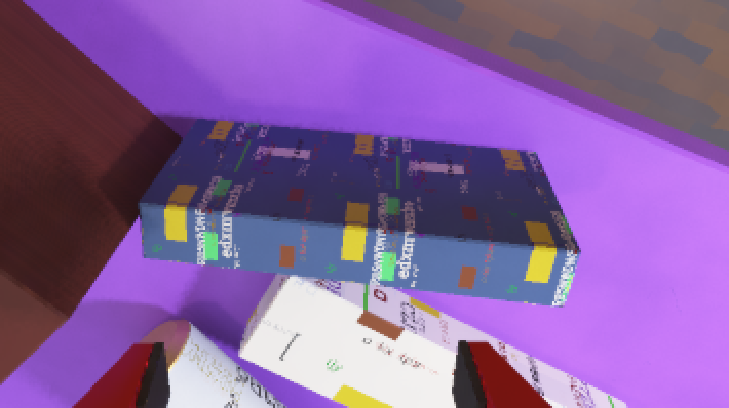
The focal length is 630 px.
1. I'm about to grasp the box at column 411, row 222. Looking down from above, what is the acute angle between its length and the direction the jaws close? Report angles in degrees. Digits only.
3
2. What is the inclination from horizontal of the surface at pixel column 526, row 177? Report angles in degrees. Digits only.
90
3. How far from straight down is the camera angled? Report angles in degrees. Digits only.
31
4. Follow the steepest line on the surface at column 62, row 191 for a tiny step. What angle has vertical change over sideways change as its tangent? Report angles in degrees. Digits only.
90
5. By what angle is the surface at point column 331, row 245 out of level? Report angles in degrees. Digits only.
0
